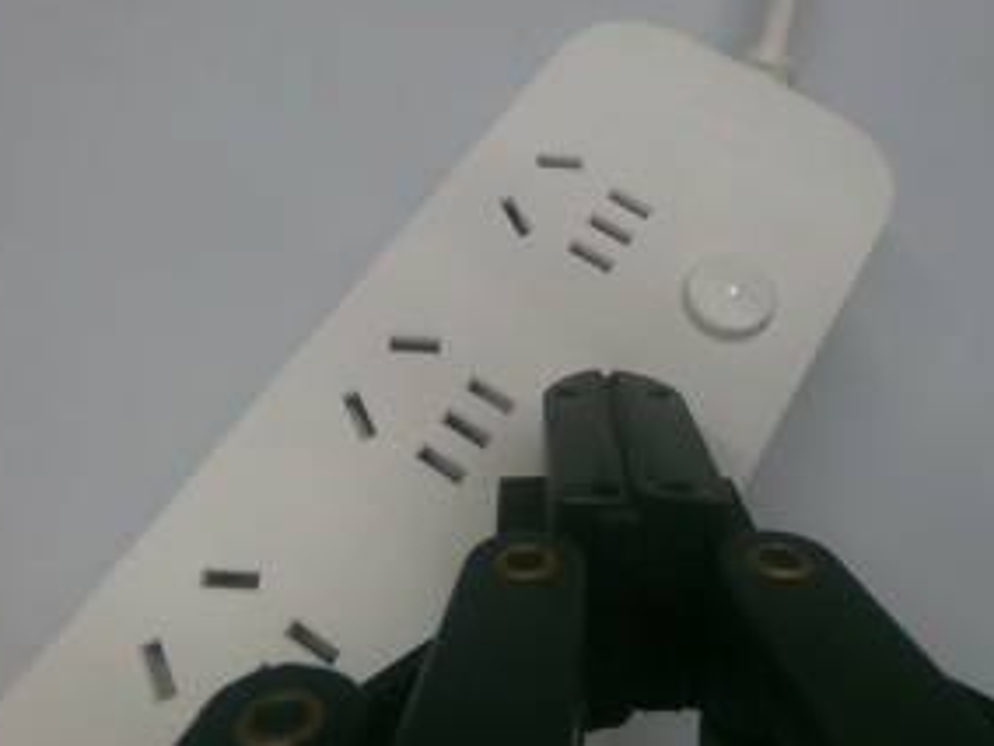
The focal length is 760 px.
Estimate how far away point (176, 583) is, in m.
0.100
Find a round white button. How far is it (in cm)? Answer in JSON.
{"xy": [729, 299], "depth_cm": 11.9}
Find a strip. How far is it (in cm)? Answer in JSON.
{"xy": [358, 446], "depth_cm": 10.9}
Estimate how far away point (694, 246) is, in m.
0.124
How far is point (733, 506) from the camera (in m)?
0.081
